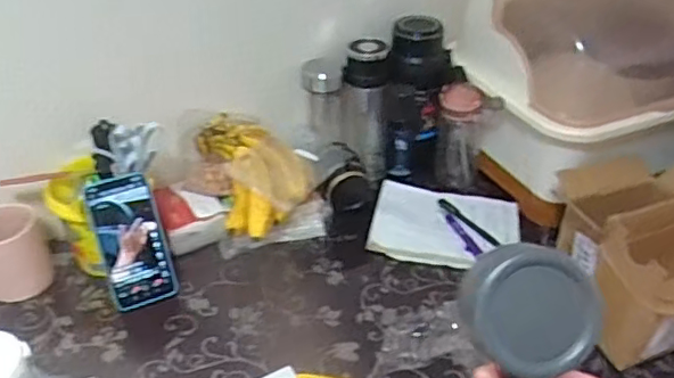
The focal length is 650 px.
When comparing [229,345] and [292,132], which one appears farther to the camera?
[292,132]

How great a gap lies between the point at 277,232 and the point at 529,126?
383 mm

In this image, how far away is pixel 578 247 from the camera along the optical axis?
0.82 m

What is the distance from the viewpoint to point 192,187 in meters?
0.96

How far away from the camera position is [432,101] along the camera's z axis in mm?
1006

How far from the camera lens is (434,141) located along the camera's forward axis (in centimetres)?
101.4

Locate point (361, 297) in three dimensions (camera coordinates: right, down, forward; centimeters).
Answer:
(3.2, 14.2, 84.4)

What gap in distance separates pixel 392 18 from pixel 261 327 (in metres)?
0.48

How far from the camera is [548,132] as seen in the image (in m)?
0.86

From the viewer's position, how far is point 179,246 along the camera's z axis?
2.939 ft

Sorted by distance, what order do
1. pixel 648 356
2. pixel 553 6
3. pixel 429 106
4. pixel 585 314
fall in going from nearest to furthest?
pixel 585 314
pixel 648 356
pixel 553 6
pixel 429 106

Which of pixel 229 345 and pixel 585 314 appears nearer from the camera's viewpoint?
pixel 585 314

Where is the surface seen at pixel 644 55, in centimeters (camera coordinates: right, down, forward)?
(46.3, -20.1, 97.4)

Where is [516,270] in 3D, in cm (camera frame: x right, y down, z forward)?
(7.8, 3.6, 28.3)

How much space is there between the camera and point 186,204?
3.062 ft

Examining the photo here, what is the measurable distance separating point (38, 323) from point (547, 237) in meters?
0.70

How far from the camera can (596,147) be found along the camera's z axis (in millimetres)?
838

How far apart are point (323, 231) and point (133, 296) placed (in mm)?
275

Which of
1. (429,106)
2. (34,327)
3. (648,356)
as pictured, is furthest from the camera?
(429,106)

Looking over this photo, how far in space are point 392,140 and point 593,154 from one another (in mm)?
311

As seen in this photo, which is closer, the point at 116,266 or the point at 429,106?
the point at 116,266

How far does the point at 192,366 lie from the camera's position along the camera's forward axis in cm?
76.5

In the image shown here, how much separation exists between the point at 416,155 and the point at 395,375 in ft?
1.38
